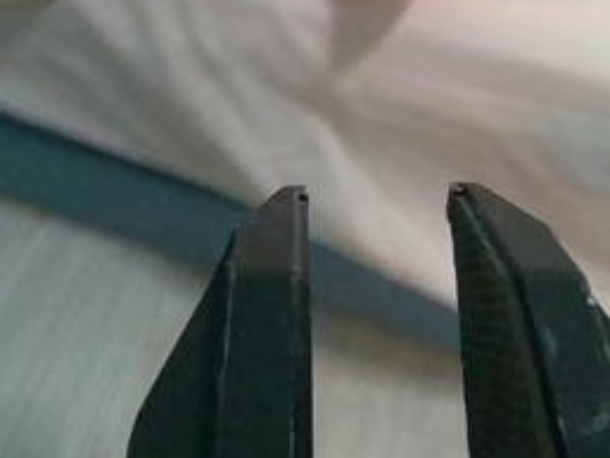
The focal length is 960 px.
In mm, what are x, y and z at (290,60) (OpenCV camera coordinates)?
(-7, -81, 458)

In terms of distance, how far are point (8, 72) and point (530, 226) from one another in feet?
1.725

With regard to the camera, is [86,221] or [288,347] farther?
[86,221]

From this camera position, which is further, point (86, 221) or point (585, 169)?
point (86, 221)

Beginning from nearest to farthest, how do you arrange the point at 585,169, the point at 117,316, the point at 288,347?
1. the point at 288,347
2. the point at 585,169
3. the point at 117,316

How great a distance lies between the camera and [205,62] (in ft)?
1.562

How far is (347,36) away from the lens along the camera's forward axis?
1.447ft

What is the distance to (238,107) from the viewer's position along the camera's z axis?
0.493m

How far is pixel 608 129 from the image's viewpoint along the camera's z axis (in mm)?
428

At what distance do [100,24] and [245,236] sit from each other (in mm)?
418

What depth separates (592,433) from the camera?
0.246 feet

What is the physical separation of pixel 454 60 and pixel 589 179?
0.086 m

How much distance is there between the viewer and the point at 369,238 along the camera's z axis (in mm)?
517

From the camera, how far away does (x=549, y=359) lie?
0.080 meters

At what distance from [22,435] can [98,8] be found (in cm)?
44.5

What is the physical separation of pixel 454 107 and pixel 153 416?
1.252 feet

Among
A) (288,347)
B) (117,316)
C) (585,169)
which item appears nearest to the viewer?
(288,347)

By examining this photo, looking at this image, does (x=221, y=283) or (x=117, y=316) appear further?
(x=117, y=316)

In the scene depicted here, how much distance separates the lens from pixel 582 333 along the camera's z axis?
0.083 metres

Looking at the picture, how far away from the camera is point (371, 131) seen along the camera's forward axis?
472mm

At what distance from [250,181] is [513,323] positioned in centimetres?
46.7

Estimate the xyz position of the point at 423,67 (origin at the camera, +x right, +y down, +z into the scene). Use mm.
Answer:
(54, -74, 437)

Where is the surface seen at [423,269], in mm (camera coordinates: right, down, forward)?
(63, 20, 519)
